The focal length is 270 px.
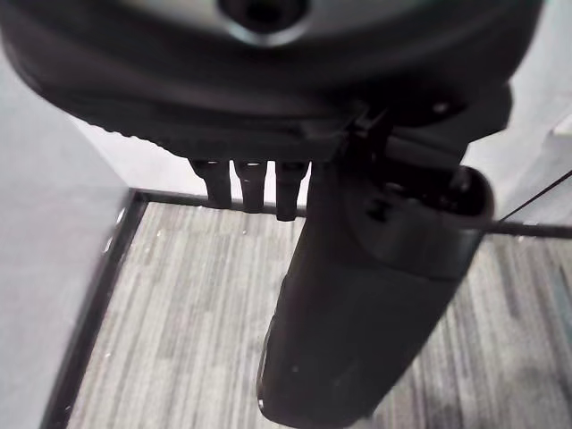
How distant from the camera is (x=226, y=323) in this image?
2.004 ft

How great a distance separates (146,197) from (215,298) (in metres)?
0.340

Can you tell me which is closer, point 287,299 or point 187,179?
point 287,299

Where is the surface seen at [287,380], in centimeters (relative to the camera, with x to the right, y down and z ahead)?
(0.0, 6.2, 10.6)

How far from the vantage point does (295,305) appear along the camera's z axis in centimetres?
7.5

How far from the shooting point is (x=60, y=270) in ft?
1.658

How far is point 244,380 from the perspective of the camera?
56.2 centimetres

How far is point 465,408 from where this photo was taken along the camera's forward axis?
1.805 feet

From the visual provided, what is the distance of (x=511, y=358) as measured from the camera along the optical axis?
597 mm

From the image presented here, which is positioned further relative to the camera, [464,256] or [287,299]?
[287,299]

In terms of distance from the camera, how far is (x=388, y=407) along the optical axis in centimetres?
54.7

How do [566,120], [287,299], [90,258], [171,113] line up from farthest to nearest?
1. [90,258]
2. [566,120]
3. [287,299]
4. [171,113]

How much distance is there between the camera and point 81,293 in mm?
567

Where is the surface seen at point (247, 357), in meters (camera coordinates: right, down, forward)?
(-0.087, 0.292, 0.581)

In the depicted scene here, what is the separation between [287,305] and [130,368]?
2.135 ft

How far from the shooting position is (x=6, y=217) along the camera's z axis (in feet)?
1.299

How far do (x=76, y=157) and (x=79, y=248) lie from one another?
0.595 ft

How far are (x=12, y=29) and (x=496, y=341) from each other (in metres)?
0.833

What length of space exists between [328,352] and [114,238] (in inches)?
27.99

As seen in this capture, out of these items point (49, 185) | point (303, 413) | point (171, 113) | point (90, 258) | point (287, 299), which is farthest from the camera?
point (90, 258)

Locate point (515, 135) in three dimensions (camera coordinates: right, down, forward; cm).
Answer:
(36.5, -14.1, 42.9)

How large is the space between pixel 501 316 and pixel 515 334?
4.4 cm

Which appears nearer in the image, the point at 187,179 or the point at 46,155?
the point at 46,155
